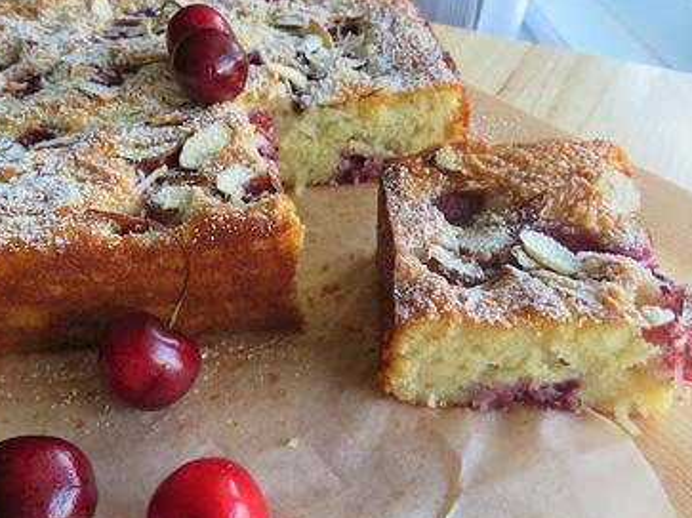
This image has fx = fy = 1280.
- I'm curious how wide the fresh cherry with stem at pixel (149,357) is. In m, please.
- 0.023 m
